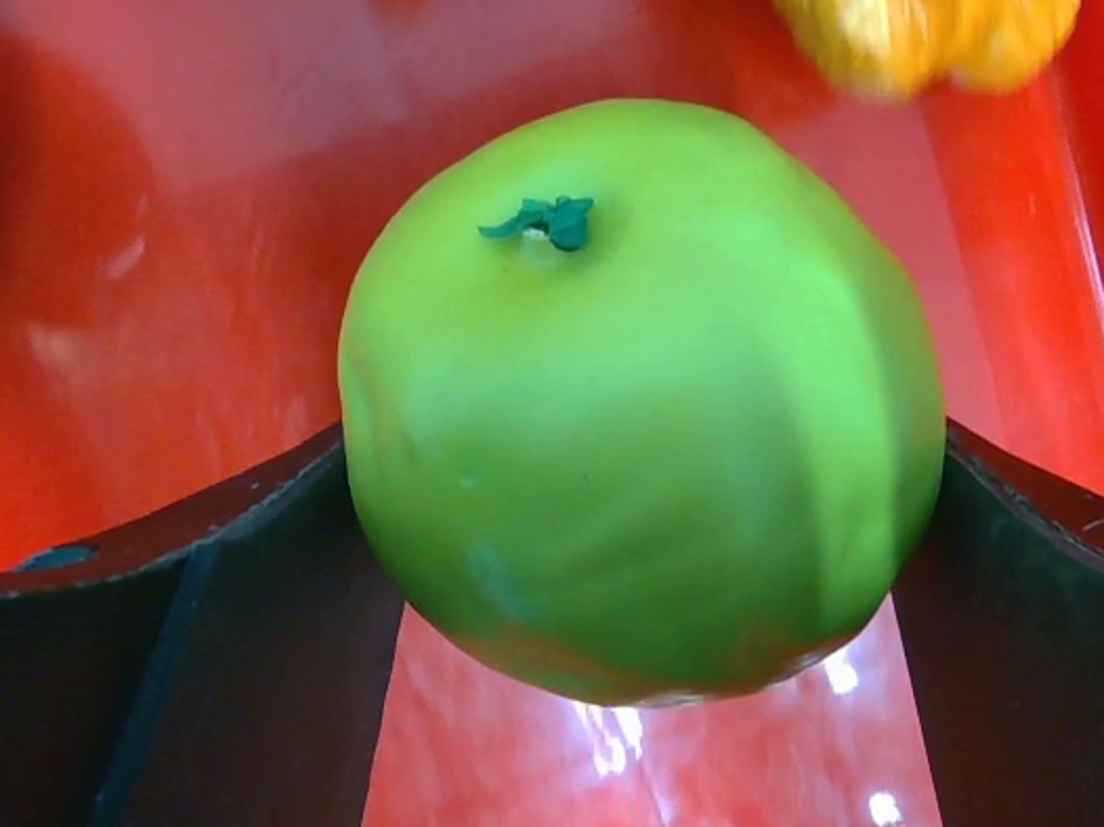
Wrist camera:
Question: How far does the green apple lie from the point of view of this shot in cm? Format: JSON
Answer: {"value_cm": 9.3}

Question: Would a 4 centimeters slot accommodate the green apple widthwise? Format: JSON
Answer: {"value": false}

